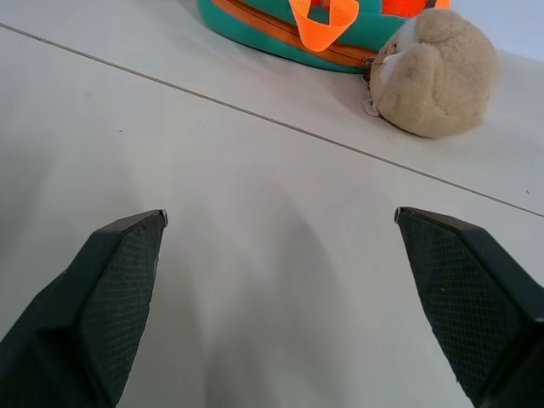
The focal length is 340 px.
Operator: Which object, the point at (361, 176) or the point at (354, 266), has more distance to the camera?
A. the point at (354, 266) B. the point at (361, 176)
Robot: B. the point at (361, 176)
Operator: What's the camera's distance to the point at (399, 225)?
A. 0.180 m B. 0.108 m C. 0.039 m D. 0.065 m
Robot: B. 0.108 m
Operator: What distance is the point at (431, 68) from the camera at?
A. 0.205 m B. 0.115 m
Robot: A. 0.205 m
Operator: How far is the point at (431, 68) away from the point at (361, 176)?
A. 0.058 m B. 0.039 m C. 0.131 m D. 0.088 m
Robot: D. 0.088 m
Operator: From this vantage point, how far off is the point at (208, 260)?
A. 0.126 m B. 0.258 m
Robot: A. 0.126 m
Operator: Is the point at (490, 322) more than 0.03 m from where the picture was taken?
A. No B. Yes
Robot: B. Yes
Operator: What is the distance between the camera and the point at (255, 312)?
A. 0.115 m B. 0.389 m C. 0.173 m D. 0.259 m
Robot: A. 0.115 m
